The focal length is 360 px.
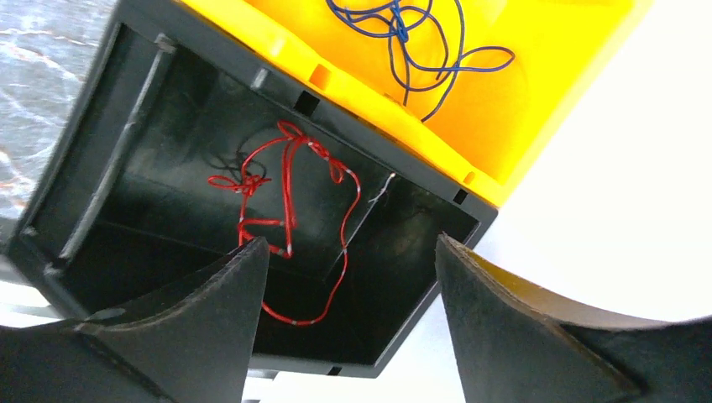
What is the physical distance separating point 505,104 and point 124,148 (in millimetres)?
183

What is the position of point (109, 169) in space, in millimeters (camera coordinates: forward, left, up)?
(134, 91, 12)

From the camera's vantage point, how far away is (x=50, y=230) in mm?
140

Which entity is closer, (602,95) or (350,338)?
(350,338)

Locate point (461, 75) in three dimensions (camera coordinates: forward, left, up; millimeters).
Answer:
(227, -67, 80)

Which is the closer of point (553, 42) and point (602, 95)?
point (553, 42)

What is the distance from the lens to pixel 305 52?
11.3 cm

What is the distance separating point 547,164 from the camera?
12.30 inches

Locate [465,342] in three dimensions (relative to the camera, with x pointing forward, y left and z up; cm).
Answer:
(11.3, -3.5, -4.4)

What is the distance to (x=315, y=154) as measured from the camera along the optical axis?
21.8 cm

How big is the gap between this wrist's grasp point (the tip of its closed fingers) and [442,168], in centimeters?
5.4

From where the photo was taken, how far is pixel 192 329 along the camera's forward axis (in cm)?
8.2

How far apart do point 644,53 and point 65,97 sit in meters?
0.404

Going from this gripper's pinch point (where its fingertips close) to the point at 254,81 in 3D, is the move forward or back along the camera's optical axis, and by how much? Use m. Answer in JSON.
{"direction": "back", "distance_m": 0.035}

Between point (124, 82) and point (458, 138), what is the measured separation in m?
0.168

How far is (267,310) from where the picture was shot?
0.625 feet

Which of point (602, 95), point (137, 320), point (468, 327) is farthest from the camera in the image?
point (602, 95)

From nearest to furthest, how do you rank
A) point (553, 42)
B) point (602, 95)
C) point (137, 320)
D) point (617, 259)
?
point (137, 320) < point (553, 42) < point (602, 95) < point (617, 259)

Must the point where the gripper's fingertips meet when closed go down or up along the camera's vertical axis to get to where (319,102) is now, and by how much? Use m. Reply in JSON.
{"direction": "up", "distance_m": 0.050}

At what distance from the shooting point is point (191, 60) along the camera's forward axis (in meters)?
0.169

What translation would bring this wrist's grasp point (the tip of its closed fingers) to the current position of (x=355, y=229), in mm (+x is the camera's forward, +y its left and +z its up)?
(106, -2, -2)

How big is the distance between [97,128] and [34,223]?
48 mm

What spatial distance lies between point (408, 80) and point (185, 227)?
0.156 metres

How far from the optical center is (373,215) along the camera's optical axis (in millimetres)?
250

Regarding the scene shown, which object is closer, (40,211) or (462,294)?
(462,294)

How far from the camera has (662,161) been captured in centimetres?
34.1
